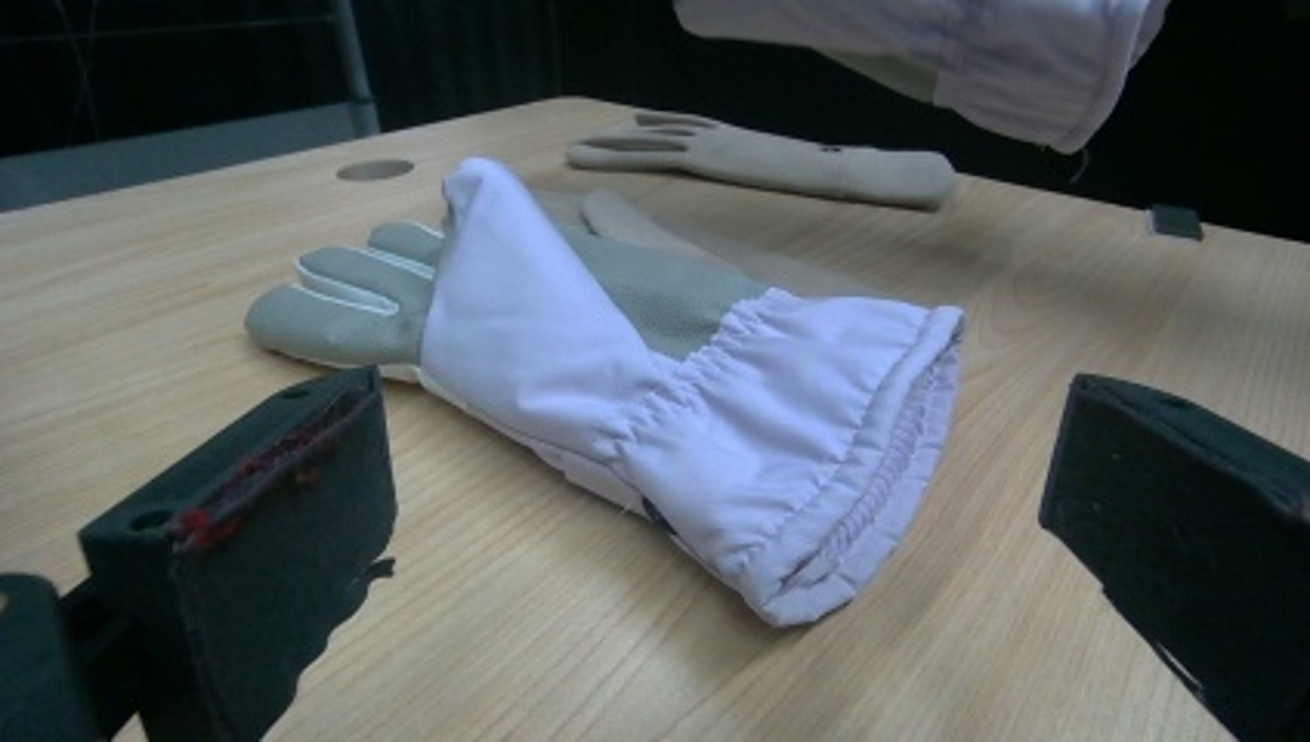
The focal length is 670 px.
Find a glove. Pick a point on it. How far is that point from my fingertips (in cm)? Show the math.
Where the fingertips would meet: pixel (712, 416), depth ≈ 11.4 cm
Glove: pixel (693, 146), depth ≈ 43.3 cm
Forward = object depth - fingertip depth = 43.3 - 11.4 = 31.9 cm
Right of the fingertips ≈ 1.5 cm
Down from the fingertips ≈ -15.3 cm
Distance = sqrt(forward^2 + right^2 + down^2) = sqrt(31.9^2 + 1.5^2 + (-15.3)^2) = 35.4 cm
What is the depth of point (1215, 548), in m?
0.067
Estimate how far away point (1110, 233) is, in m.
0.348
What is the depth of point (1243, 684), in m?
0.065
